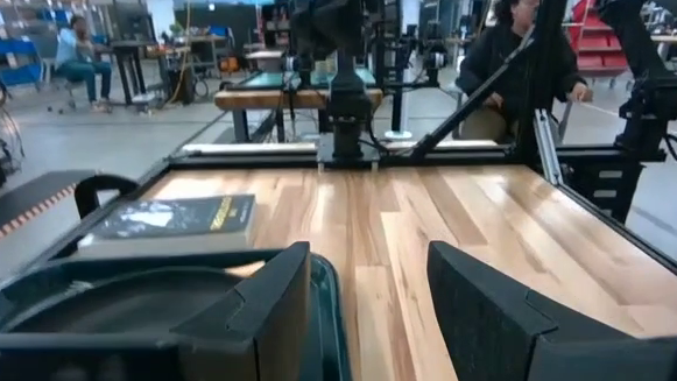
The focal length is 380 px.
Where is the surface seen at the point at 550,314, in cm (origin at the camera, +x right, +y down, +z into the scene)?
(3.7, 2.1, 6.5)

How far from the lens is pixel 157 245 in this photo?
1.579ft

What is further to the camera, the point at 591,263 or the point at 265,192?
the point at 265,192

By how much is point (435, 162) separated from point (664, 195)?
2909 mm

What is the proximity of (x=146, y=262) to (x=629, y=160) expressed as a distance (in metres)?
0.901

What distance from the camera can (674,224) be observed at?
2.325 metres

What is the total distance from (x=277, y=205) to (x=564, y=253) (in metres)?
0.422

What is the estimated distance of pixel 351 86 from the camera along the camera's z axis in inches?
28.42

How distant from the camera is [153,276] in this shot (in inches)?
15.72

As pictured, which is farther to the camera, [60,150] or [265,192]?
[60,150]

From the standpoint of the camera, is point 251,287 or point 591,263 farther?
point 591,263

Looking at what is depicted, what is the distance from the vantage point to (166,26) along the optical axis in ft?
17.154

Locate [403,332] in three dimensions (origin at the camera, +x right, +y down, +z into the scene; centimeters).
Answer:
(6.3, 13.7, 36.0)

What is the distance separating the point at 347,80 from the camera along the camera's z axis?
2.380ft

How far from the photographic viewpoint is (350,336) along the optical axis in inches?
14.09

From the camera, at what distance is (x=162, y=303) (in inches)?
15.35

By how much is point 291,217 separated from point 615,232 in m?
0.468

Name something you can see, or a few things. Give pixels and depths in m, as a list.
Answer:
- table [477, 240]: 0.511 m
